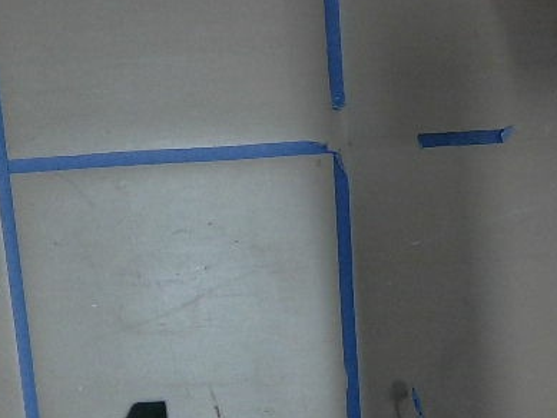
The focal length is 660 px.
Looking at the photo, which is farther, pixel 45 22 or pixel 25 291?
pixel 25 291

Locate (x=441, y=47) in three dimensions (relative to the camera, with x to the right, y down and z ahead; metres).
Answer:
(0.113, -0.112, 0.451)

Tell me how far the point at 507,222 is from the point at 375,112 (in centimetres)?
12.5

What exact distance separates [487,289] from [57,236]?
1.030ft

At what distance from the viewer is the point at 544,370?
0.49 metres

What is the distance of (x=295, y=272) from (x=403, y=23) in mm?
193

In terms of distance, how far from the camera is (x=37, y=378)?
1.686 ft

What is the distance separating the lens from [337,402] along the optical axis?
1.656ft

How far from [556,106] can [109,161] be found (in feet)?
1.04

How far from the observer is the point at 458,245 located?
0.48m

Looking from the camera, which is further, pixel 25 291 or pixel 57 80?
pixel 25 291

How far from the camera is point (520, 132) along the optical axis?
45.8 centimetres

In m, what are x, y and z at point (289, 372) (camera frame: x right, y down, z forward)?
(0.009, 0.122, 0.502)

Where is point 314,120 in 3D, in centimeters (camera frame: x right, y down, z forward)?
(2.5, -6.2, 46.6)

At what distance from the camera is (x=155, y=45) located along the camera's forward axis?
18.20 inches

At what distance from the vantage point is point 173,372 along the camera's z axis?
507 mm

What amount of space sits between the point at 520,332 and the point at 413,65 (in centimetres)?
21.3

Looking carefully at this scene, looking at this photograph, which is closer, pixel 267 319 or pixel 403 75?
pixel 403 75

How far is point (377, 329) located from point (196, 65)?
0.760 feet

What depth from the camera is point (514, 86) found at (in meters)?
0.45

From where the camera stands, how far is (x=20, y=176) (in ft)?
1.59
